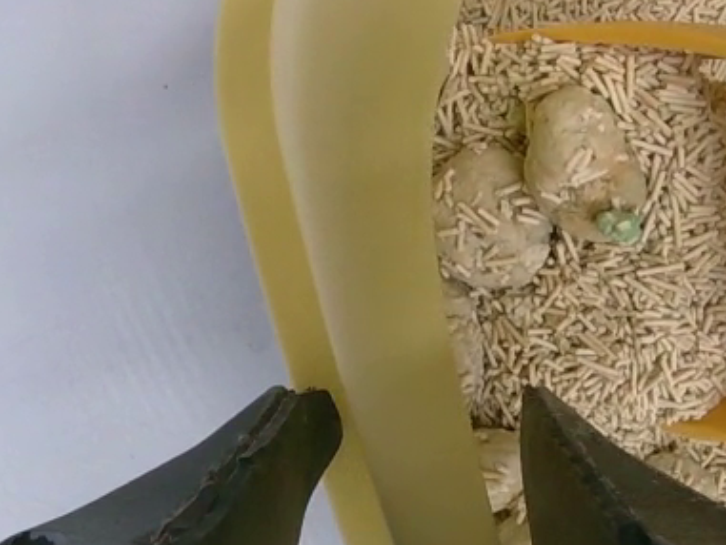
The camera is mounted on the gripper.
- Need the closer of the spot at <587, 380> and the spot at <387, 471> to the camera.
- The spot at <387, 471>, it seems.
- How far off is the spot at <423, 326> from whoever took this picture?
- The camera is 12.9 cm from the spot at <423, 326>.
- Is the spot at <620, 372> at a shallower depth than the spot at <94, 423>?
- Yes.
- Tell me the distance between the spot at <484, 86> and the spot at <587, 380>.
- Roughly 8.4 cm in a straight line.
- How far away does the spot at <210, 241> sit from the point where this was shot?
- Somewhere near 22.8 cm.
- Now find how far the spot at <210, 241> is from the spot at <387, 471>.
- They're about 11.9 cm apart.
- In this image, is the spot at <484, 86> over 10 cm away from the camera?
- Yes.
